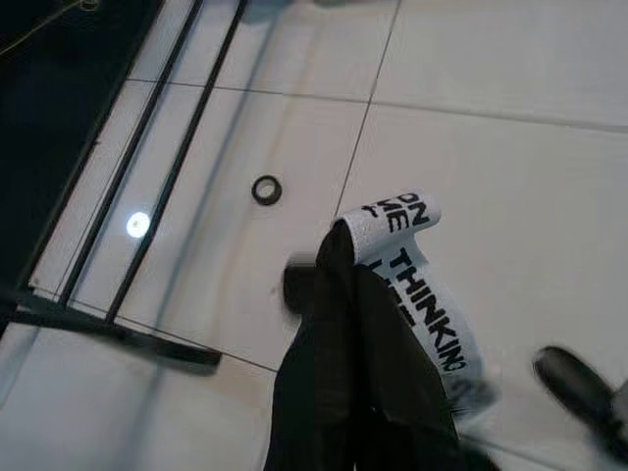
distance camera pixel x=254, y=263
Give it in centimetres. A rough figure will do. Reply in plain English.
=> Pixel x=254, y=263 has a depth from the camera of 76 cm.
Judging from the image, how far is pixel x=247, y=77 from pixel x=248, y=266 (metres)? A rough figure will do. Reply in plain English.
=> The 3D distance between pixel x=247, y=77 and pixel x=248, y=266 comes to 0.46 m.
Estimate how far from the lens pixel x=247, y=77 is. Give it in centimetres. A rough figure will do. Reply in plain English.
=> Pixel x=247, y=77 is at a depth of 92 cm.
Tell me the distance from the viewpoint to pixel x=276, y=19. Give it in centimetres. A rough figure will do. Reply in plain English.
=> The distance between the lens and pixel x=276, y=19 is 96 cm.
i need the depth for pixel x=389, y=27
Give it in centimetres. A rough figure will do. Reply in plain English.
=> The camera is separated from pixel x=389, y=27 by 88 cm.
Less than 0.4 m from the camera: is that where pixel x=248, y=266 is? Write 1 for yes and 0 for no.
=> 0
